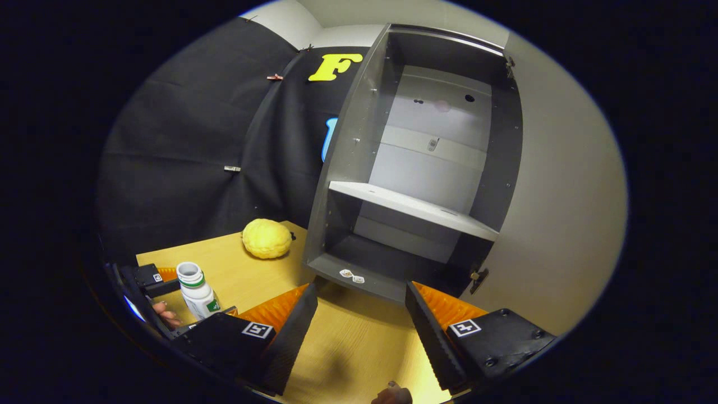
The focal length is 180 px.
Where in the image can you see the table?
(348,348)

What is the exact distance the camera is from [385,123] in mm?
531

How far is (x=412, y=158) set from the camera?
0.530 metres

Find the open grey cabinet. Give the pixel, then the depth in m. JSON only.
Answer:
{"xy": [415, 207], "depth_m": 0.292}

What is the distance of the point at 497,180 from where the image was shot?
0.343 metres

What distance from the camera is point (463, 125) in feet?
1.553

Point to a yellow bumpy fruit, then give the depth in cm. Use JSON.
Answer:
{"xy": [266, 246], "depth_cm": 47.9}

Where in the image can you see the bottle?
(197, 290)

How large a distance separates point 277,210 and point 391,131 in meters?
0.706

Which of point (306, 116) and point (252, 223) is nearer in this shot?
point (252, 223)

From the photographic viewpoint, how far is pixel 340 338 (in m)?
0.296

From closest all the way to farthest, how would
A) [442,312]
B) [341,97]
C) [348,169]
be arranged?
[442,312], [348,169], [341,97]

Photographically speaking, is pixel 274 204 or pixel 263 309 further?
pixel 274 204

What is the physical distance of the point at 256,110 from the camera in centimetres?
81.6

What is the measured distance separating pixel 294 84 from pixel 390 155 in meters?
0.889

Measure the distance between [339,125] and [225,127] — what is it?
0.834 m

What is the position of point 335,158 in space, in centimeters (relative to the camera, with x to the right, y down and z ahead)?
(-4.8, -10.5, 33.4)

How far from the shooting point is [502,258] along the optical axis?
21.1 centimetres

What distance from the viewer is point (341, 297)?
43.8cm

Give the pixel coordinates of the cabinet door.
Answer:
(561, 224)

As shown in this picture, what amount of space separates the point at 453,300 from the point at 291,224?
0.819 m

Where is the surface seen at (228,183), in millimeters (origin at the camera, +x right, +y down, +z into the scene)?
(-741, -149, 816)
